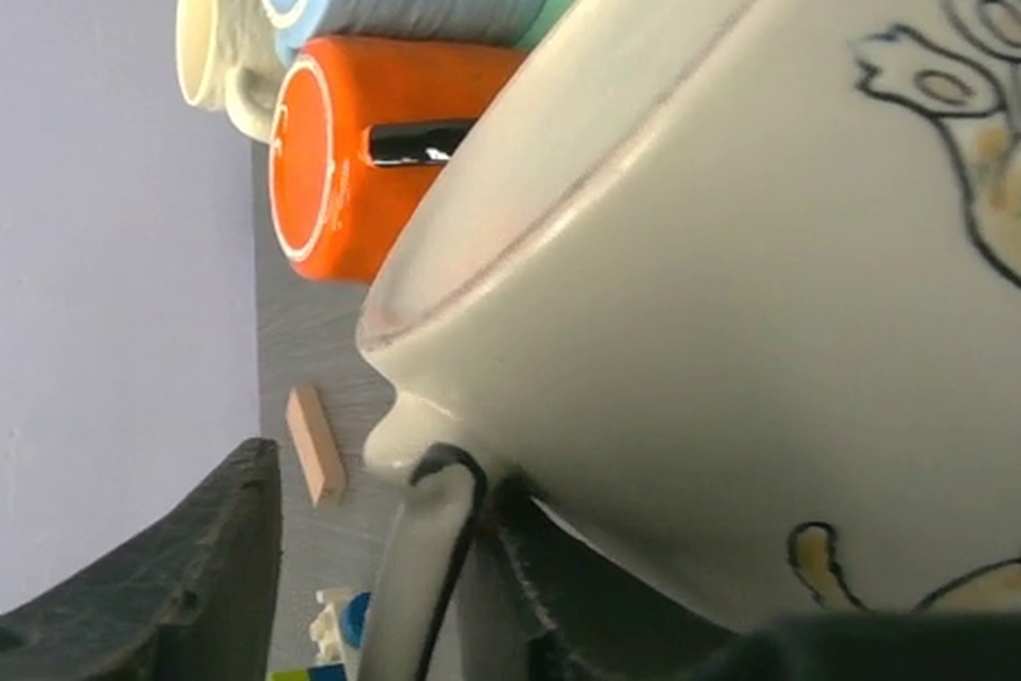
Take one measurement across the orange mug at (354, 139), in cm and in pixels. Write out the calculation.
Real size: about 8.5 cm
Endpoints: (281, 247), (420, 42)
Size in pixels = sqrt((420 - 281)^2 + (247 - 42)^2) = 248 px
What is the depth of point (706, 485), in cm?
11.4
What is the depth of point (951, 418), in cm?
10.1
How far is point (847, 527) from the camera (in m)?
0.110
